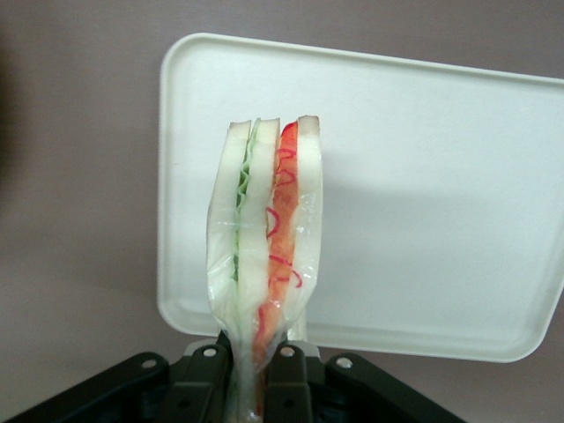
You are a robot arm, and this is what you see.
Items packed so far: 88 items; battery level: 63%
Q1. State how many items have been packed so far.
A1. So far, 88 items have been packed.

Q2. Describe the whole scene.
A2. A black gripper holds a sandwich in clear plastic wrap, with white bread and green and reddish-orange layers showing. Behind it, a white rectangular tray with rounded corners rests on a plain grey-brown surface.

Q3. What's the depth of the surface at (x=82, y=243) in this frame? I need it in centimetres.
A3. around 32 centimeters

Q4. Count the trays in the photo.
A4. One tray.

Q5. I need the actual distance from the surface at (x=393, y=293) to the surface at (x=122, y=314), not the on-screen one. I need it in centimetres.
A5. around 27 centimeters

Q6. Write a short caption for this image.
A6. Wrapped sandwich held by a black gripper

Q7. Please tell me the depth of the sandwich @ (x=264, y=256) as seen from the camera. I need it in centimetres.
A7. around 13 centimeters

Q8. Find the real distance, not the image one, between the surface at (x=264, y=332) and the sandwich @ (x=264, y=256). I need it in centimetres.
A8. around 3 centimeters

